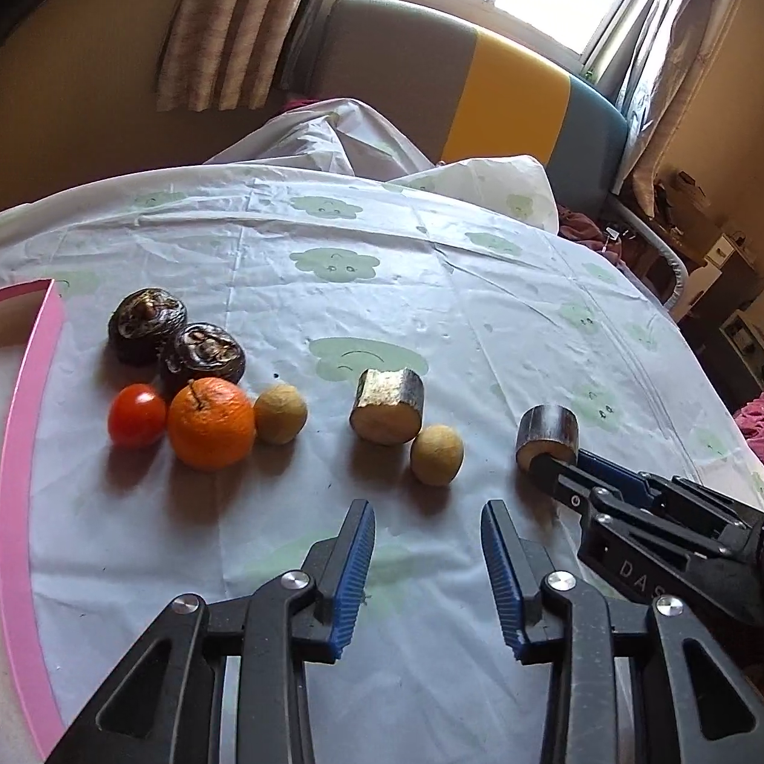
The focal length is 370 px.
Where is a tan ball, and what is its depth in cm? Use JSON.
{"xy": [279, 414], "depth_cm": 15.1}
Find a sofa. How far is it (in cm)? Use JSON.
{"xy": [508, 110], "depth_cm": 79.5}
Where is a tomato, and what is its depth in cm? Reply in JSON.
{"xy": [137, 415], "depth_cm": 12.2}
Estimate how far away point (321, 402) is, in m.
0.185
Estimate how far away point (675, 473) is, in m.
0.261
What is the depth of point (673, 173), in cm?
137.3
